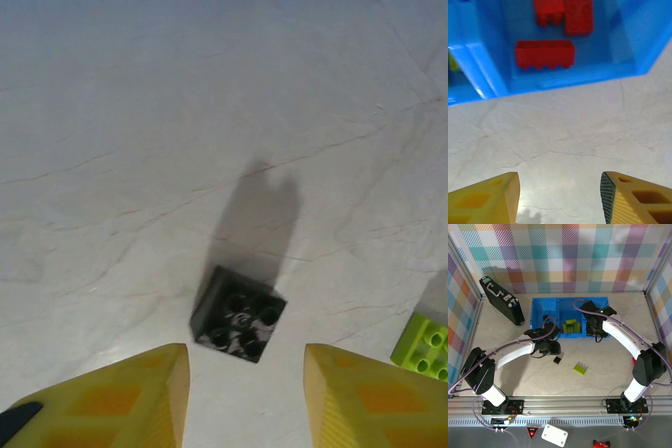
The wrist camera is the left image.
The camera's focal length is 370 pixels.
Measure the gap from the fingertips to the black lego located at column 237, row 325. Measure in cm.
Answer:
6.5 centimetres
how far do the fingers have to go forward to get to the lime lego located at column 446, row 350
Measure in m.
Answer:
0.082 metres
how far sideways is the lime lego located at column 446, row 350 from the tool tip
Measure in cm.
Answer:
right by 11.2 centimetres
